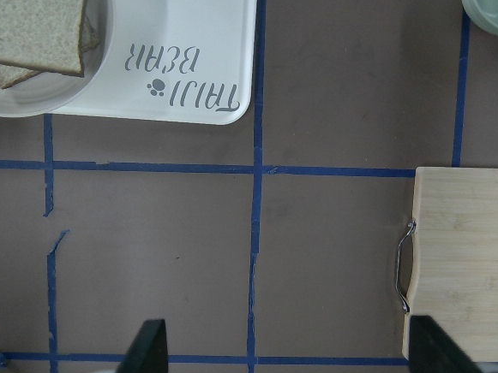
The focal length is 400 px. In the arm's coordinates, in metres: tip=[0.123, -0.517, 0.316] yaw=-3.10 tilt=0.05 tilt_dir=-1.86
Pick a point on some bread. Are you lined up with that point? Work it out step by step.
Bread: at (29, 15)
Going straight down, the gripper lands at: (262, 218)
Offset right in the picture ≈ -0.215 m
Offset up in the picture ≈ 0.205 m
Picture right, in the arm's axes = (cos(yaw), sin(yaw)) = (cos(-3.10), sin(-3.10)) = (-0.999, -0.042)
Picture up, in the arm's axes = (-sin(yaw), cos(yaw)) = (0.042, -0.999)
Move = offset right × picture right + offset up × picture up = -0.215 × (-0.999, -0.042) + 0.205 × (0.042, -0.999) = (0.223, -0.196) m
Goal = tip + move = (0.123, -0.517) + (0.223, -0.196) = (0.346, -0.713) m
Distance to move = √(0.223² + (-0.196)²) = 0.297 m
Lined up (within 0.02 m)? 0.297 ≥ 0.02, so no
